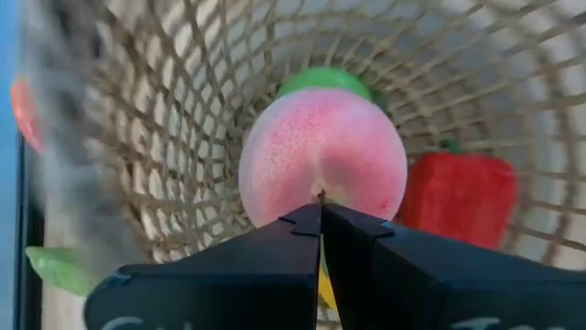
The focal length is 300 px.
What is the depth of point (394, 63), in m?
0.262
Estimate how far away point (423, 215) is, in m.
0.196
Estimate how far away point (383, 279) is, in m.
0.057
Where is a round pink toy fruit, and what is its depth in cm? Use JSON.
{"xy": [322, 169], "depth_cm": 11.6}
